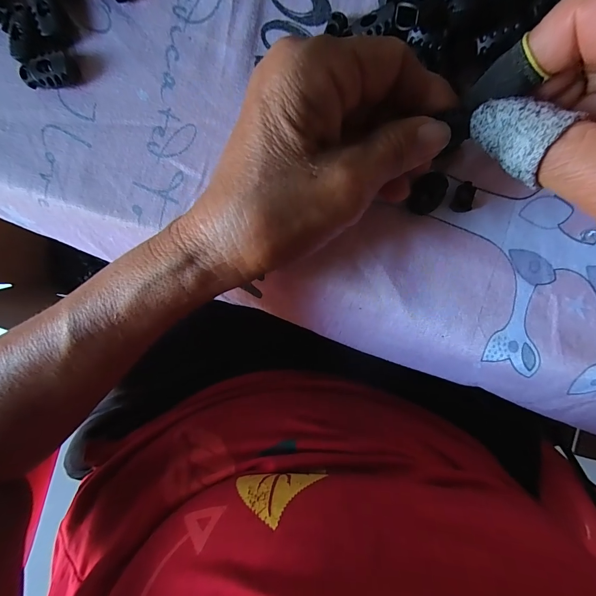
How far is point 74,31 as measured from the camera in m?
0.174

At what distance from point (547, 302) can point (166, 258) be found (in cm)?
20.2

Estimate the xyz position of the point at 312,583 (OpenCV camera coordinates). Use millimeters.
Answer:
(5, 106, 117)

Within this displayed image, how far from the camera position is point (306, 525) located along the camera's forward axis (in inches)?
5.27

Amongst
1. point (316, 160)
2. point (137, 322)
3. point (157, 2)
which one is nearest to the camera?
point (316, 160)

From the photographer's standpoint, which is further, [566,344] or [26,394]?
[566,344]

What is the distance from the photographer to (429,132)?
137 mm

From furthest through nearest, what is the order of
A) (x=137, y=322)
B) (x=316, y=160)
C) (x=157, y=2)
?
(x=157, y=2) → (x=137, y=322) → (x=316, y=160)

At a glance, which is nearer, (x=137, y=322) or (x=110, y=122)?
(x=137, y=322)

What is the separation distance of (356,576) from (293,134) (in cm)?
16.5

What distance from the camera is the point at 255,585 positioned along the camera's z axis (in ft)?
0.387

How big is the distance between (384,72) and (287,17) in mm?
87

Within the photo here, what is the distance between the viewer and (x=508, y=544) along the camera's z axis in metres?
0.146

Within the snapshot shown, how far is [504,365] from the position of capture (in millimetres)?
186

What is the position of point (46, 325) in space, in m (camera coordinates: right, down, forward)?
(-0.110, 0.012, 0.137)

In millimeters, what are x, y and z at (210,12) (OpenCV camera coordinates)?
(-48, -155, 171)

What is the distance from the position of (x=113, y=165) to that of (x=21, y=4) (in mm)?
91

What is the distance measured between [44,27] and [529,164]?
0.248 m

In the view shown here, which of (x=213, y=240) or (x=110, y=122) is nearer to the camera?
(x=213, y=240)

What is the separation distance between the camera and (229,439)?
0.191m

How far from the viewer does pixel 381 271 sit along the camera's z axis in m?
0.181

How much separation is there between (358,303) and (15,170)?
0.708 ft

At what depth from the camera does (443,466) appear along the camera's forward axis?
0.628ft
